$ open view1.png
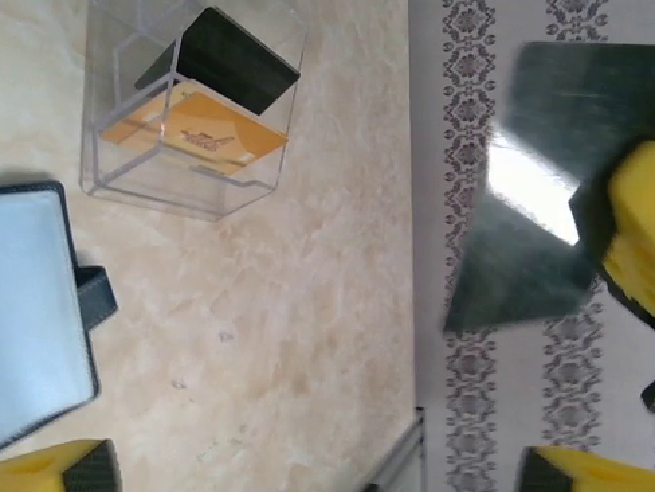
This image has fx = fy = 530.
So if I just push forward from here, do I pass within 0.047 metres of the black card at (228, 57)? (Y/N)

N

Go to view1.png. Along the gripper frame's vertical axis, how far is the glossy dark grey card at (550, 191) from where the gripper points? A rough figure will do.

up by 0.03 metres

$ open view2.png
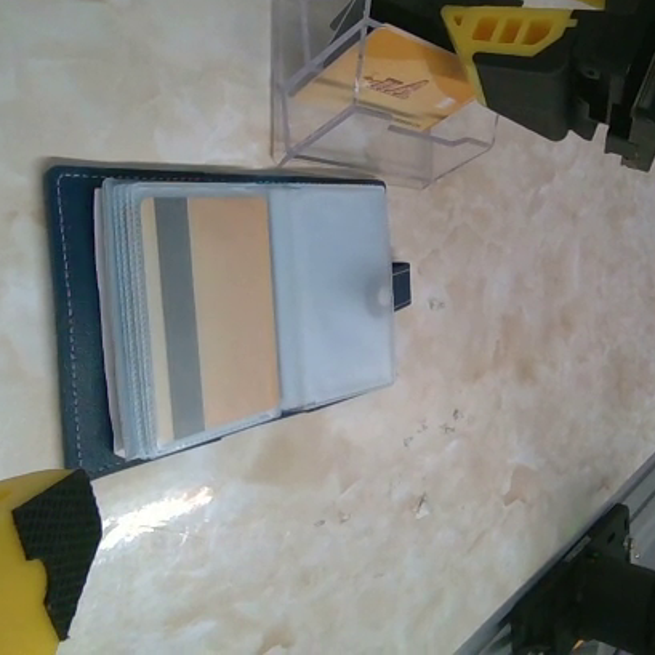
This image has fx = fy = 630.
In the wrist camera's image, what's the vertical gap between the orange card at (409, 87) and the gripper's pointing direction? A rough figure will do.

up by 0.02 metres

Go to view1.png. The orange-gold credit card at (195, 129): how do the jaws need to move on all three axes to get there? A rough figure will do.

left by 0.06 metres, up by 0.02 metres and forward by 0.21 metres

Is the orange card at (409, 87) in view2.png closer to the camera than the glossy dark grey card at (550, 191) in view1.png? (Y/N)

N

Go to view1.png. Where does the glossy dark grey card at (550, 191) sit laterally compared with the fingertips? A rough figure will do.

right by 0.07 metres

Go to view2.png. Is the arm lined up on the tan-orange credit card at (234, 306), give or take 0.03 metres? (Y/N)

N

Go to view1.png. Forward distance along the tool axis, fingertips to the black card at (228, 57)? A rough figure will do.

approximately 0.22 metres

